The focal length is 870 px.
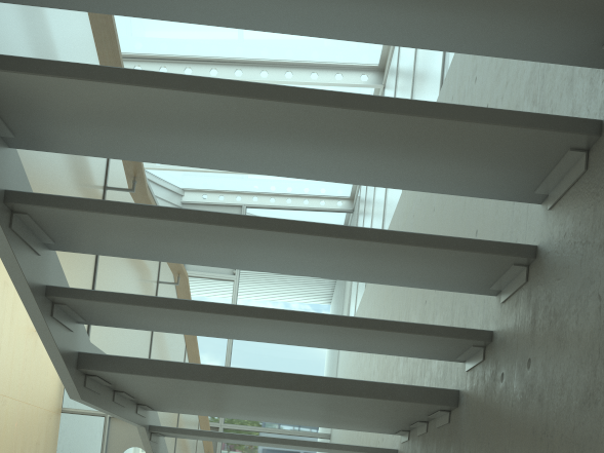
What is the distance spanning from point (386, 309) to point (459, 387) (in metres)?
3.63

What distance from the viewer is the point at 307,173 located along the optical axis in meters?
2.52

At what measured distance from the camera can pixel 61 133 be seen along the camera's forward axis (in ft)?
7.99

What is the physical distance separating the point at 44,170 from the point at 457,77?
236 cm

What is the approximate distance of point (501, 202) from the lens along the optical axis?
311cm

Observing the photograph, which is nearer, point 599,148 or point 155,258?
point 599,148

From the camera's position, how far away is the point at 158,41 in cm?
1076

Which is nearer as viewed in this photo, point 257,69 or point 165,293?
point 165,293

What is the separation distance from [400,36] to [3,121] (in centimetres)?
105

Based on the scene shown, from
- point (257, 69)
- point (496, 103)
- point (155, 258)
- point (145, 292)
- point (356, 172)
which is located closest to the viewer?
point (356, 172)

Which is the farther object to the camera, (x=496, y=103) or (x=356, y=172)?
(x=496, y=103)

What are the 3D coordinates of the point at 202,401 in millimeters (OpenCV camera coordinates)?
(-486, 837, 4178)

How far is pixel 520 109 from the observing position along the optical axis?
3.03 m

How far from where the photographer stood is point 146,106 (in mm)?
2218

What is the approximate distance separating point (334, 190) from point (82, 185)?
40.5 feet

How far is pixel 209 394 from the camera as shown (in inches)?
152

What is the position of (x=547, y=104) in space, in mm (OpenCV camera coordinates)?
(713, -340, 2673)

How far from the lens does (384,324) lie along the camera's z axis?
2.95 meters

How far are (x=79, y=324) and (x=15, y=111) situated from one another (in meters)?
1.28

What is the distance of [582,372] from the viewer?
1.94 meters

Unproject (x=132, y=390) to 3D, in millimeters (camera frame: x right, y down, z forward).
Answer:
(-792, 757, 4022)

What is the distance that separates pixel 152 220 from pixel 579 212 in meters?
1.16

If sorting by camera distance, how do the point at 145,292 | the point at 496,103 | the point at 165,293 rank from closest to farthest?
the point at 496,103 < the point at 145,292 < the point at 165,293
